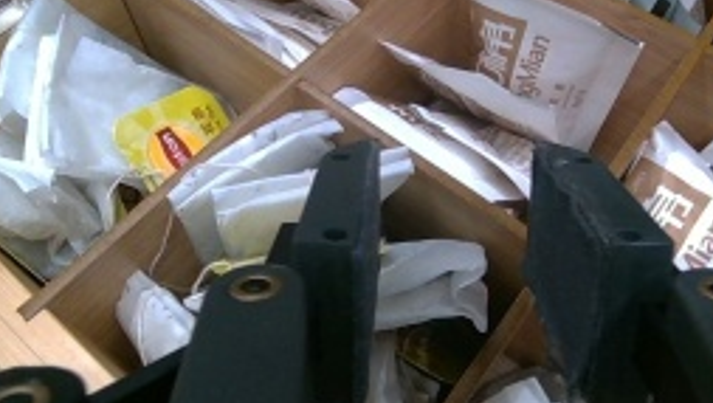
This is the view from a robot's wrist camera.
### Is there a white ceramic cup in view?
No.

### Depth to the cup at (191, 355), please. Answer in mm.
Cup not visible.

